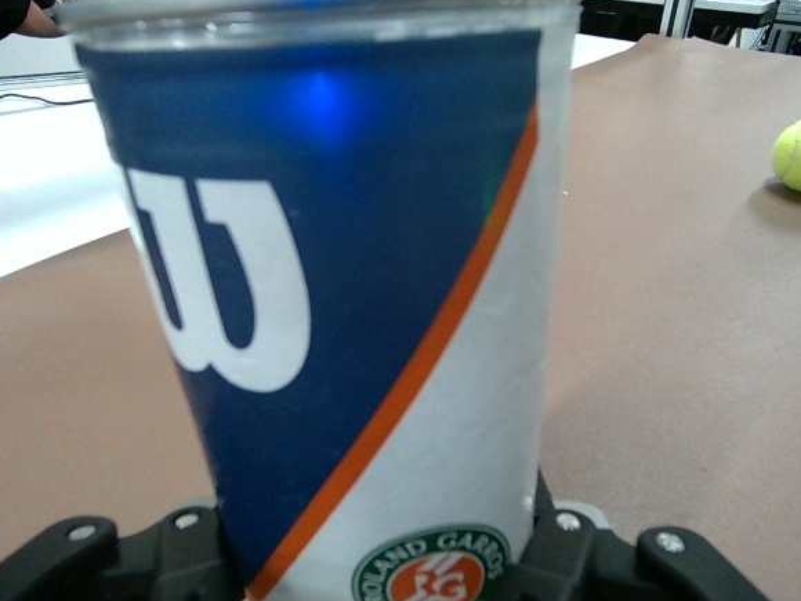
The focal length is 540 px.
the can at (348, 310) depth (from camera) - 6.7 cm
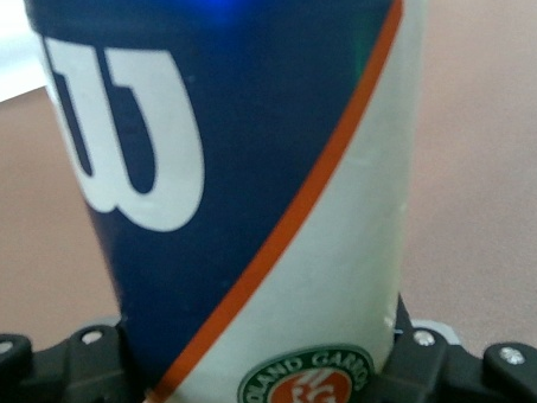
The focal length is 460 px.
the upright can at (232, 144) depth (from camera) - 6.8 cm
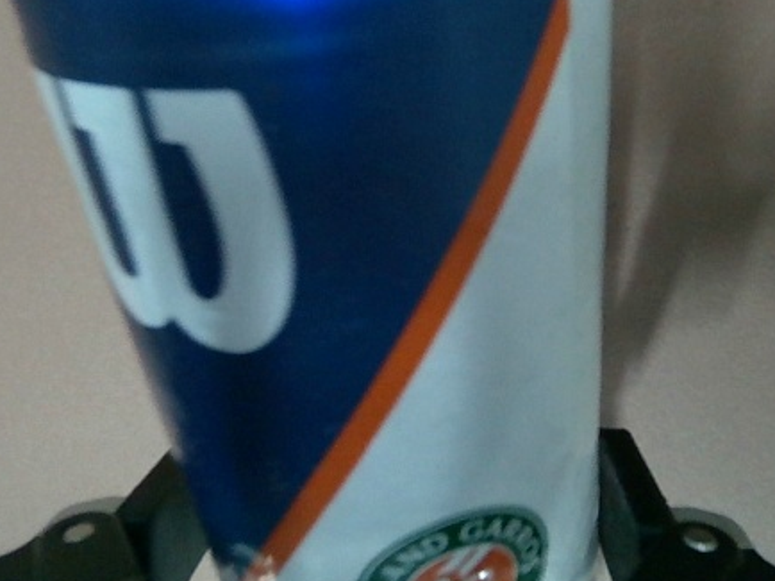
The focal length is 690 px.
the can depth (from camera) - 6.8 cm
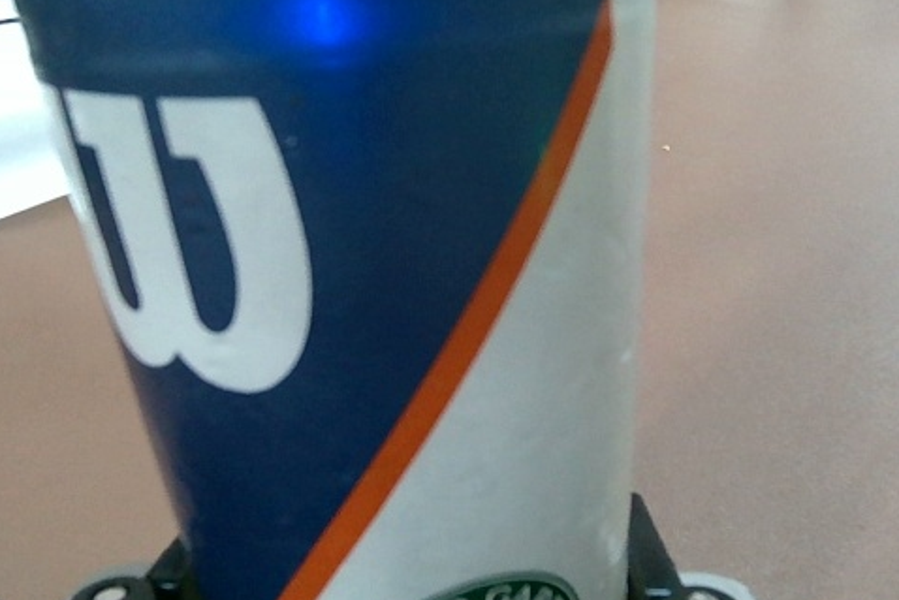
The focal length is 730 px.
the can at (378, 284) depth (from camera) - 7.1 cm
